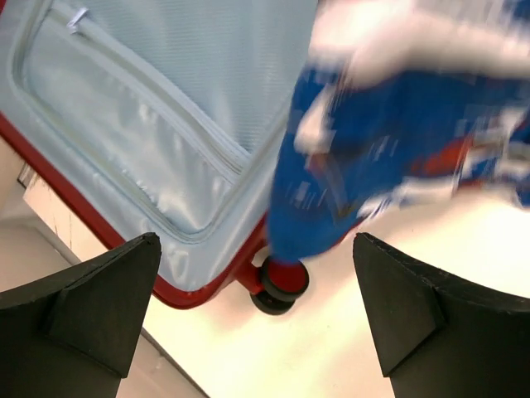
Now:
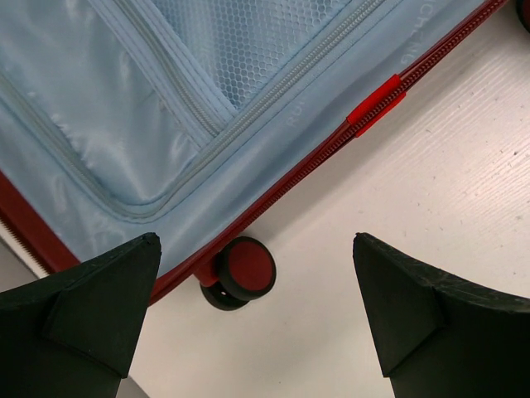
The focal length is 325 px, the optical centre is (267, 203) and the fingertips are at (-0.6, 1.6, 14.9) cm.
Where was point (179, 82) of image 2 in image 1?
[211, 144]
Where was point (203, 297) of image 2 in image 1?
[253, 304]
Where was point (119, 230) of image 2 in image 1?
[184, 251]
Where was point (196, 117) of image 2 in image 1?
[225, 164]
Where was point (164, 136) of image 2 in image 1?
[207, 181]
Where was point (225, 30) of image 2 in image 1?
[238, 108]
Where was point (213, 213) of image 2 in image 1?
[244, 225]
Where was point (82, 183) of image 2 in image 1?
[158, 222]
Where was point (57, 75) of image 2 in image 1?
[138, 156]
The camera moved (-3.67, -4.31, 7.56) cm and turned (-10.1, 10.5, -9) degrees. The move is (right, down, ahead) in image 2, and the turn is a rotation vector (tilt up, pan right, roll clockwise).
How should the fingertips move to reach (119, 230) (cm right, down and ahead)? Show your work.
In image 1: (184, 251)
Lens distortion: small
Without the rotation = (184, 251) rotated by (10.1, -10.5, 9) degrees = (115, 175)
Shift in y = 175 - 230 = -55 px
Pixels from centre = 175 - 203 = -28 px
Depth = (focal length × move down - pixels from centre × move ahead) / shift = (325 × (-4.31) - (-28) × 7.56) / (-55) = (-1400.75 - (-211.68)) / (-55) = -1189.07 / (-55) = 21.6 cm
Right of the camera = (x - centre x) × depth / focal length = (119 - 267) × 21.6 / 325 = -9.8 cm
Down from the camera = (y - centre y) × depth / focal length = (230 - 203) × 21.6 / 325 = 1.8 cm
Offset = (right, down, depth) - fingertips = (-9.8, 1.8, 21.6) - (-0.6, 1.6, 14.9) = (-9.2, 0.2, 6.7) cm
Would the fingertips close on that exact spot? no
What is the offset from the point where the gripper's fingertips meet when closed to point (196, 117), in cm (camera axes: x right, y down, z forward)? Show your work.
In image 1: (225, 164)
Lens distortion: small
Without the rotation = (225, 164) rotated by (10.1, -10.5, 9) degrees = (171, 90)
Shift in y = 90 - 117 = -27 px
Pixels from centre = 90 - 203 = -113 px
Depth = (focal length × move down - pixels from centre × move ahead) / shift = (325 × (-4.31) - (-113) × 7.56) / (-27) = (-1400.75 - (-854.28)) / (-27) = -546.47 / (-27) = 20.2 cm
Right of the camera = (x - centre x) × depth / focal length = (196 - 267) × 20.2 / 325 = -4.4 cm
Down from the camera = (y - centre y) × depth / focal length = (117 - 203) × 20.2 / 325 = -5.3 cm
Offset = (right, down, depth) - fingertips = (-4.4, -5.3, 20.2) - (-0.6, 1.6, 14.9) = (-3.8, -6.9, 5.3) cm
Would the fingertips close on that exact spot? no
